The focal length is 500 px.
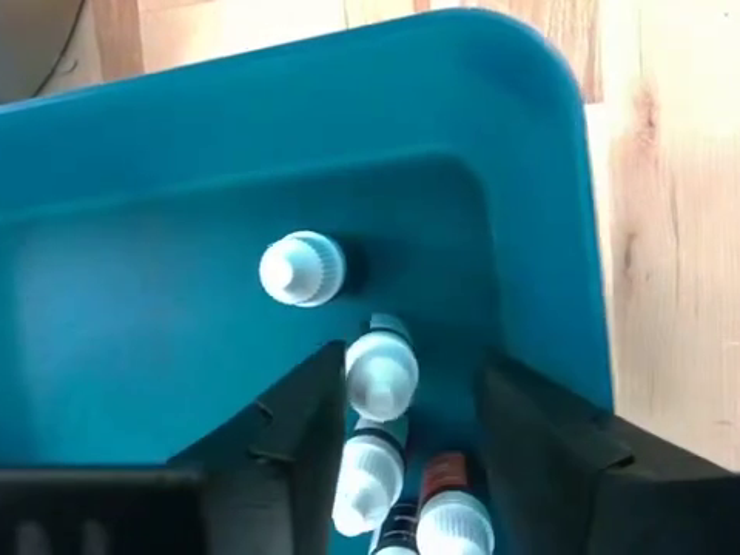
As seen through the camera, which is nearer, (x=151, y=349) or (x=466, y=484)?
(x=466, y=484)

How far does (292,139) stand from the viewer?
13.4cm

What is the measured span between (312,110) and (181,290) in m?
0.073

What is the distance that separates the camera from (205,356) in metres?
0.157

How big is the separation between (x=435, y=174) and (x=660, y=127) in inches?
2.39

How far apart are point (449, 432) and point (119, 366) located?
107mm

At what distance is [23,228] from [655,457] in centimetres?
18.8

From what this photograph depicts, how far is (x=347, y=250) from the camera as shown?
0.147 meters

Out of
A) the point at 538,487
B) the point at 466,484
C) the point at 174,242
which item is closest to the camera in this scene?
the point at 538,487

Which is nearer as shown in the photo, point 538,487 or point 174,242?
point 538,487

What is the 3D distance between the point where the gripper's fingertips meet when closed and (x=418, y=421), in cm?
4.3

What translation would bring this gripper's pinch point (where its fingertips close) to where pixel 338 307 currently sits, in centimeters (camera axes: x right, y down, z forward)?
(-2.1, -1.1, 3.9)

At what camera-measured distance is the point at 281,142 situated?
136 millimetres

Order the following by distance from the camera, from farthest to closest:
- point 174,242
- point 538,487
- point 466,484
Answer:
1. point 174,242
2. point 466,484
3. point 538,487

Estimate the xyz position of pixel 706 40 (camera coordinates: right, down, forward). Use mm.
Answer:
(88, -62, 128)

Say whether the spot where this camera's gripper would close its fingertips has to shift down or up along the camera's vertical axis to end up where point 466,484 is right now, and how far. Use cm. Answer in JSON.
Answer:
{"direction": "down", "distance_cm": 3.1}

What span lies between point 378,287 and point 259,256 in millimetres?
37

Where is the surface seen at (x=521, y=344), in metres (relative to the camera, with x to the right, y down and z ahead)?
(0.040, 0.018, 0.131)

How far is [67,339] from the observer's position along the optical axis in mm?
165

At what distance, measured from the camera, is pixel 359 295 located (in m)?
0.147

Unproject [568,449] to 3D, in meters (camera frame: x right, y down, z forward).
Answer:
(0.026, 0.023, 0.065)

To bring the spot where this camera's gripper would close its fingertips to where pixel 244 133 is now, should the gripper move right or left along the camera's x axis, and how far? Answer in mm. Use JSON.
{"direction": "left", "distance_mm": 44}

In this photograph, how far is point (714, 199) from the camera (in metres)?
0.130

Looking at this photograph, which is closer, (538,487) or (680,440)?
(538,487)

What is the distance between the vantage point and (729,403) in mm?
132

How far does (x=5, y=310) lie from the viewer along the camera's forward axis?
0.555ft

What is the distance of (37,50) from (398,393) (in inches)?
6.06
